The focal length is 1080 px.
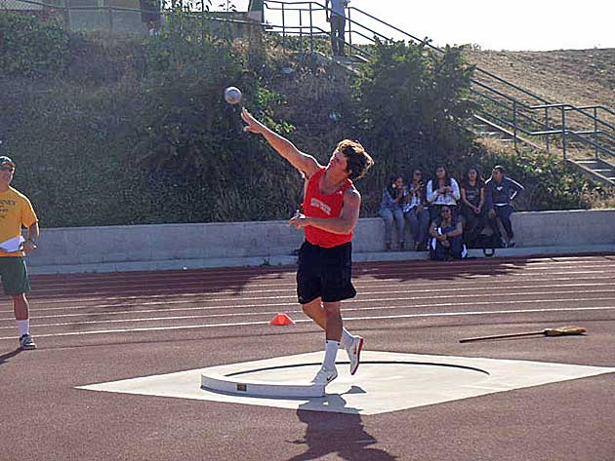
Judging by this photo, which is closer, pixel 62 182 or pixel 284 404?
pixel 284 404

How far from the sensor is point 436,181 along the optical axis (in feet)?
75.7

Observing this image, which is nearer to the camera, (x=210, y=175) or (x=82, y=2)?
(x=210, y=175)

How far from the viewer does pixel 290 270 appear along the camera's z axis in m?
21.4

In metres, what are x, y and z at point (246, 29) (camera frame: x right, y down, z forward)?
(-1.90, -6.28, 33.84)

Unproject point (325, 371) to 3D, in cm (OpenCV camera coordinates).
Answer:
(14, 111, 850)

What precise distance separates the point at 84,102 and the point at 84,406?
73.8 ft

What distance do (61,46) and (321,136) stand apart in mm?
8510

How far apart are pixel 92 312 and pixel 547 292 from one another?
687 cm

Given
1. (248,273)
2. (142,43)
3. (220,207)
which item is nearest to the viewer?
(248,273)

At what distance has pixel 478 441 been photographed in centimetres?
664

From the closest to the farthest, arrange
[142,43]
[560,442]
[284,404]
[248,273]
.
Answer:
[560,442], [284,404], [248,273], [142,43]

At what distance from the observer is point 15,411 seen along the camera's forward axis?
831 centimetres

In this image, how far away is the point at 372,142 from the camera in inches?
1104

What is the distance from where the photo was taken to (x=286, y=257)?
22953 millimetres

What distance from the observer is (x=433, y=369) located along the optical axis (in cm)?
945

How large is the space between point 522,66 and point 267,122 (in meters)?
23.3

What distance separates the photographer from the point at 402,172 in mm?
27438

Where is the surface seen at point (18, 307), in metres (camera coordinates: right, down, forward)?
(-3.25, 0.87, 12.16)

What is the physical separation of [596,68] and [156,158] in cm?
2933

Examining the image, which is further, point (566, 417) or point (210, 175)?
point (210, 175)

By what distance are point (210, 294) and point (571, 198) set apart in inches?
521

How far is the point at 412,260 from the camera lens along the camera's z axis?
22688 millimetres
